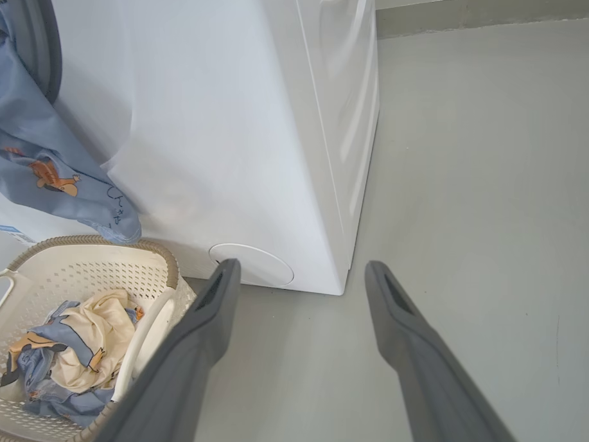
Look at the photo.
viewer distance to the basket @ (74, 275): 46.9 cm
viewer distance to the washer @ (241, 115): 20.4 cm
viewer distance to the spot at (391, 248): 44.2 cm
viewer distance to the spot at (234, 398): 38.0 cm
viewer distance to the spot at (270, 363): 39.3 cm
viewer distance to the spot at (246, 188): 26.7 cm
